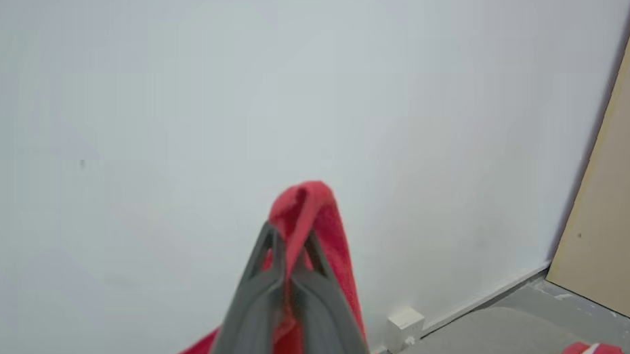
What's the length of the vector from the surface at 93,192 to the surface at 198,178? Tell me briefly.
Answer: The straight-line distance between the surface at 93,192 and the surface at 198,178 is 11.5 centimeters.
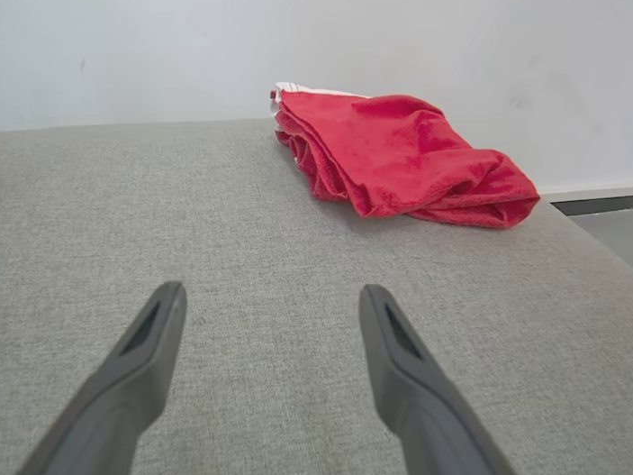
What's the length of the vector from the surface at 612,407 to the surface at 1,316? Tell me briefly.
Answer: The straight-line distance between the surface at 612,407 and the surface at 1,316 is 28.4 centimeters.
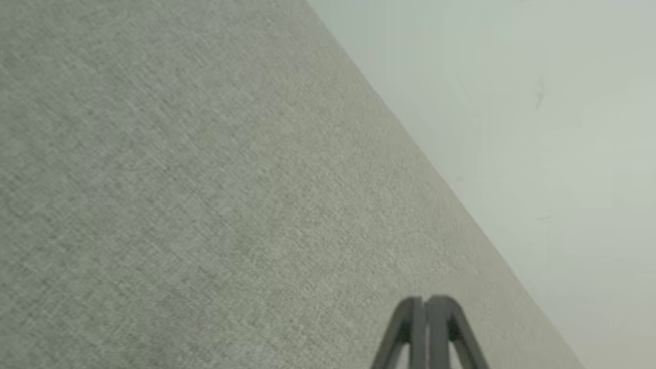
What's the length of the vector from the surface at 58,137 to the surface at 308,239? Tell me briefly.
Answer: The straight-line distance between the surface at 58,137 and the surface at 308,239 is 9.8 centimeters.
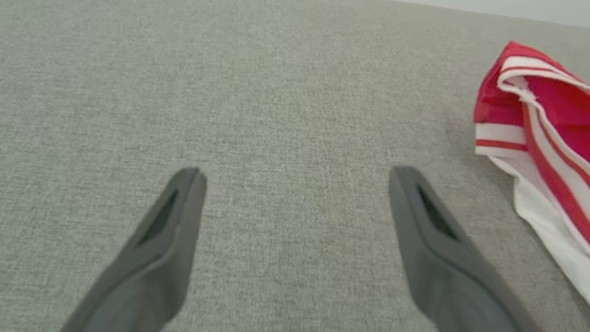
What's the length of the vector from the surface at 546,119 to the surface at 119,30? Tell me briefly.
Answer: The straight-line distance between the surface at 546,119 and the surface at 119,30 is 25.0 centimeters.
